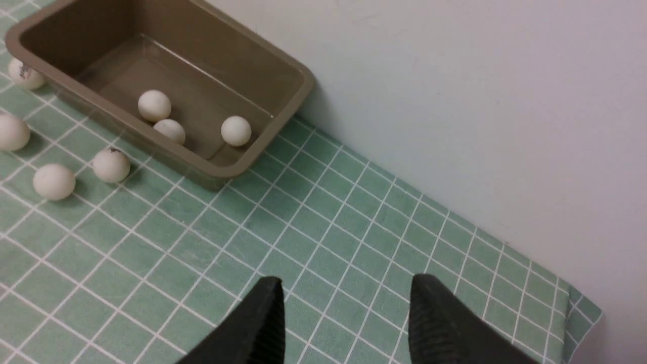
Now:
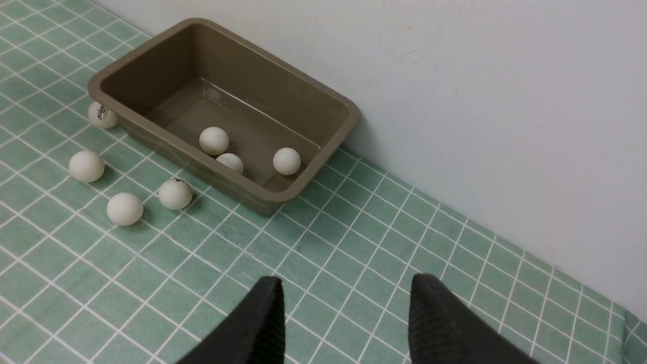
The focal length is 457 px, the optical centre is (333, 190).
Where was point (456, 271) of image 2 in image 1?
[409, 248]
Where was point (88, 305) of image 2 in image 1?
[14, 289]
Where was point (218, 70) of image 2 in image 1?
[160, 27]
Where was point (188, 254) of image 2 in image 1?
[126, 231]
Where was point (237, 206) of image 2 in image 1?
[181, 179]
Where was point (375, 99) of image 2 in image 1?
[332, 67]
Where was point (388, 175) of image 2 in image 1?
[344, 148]
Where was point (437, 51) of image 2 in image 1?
[399, 19]
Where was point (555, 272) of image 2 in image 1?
[506, 248]
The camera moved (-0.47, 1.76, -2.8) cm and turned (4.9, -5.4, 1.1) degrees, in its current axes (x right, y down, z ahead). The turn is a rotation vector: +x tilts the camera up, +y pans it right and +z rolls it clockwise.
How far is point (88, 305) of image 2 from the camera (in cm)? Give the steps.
Match in image 1: (14, 289)
Lens distortion: small
With the camera's turn undone = (14, 289) rotated by (-4.9, 5.4, -1.1) degrees = (70, 329)
Disparity in y = 329 - 305 = 24 px
Pixels from centre = 329 - 190 = 139 px
Depth = (focal length · move down - pixels from centre · move ahead) / disparity = (457 · 1.76 - 139 · (-2.8)) / 24 = (804.32 - (-389.2)) / 24 = 1193.52 / 24 = 49.7 cm
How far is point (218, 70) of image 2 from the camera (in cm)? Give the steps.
Match in image 1: (160, 27)
Lens distortion: small
With the camera's turn undone = (160, 27) rotated by (-4.9, 5.4, -1.1) degrees = (209, 77)
Disparity in x = 209 - 218 = -9 px, too small to triangulate
Estimated depth ≈ 72.4 cm
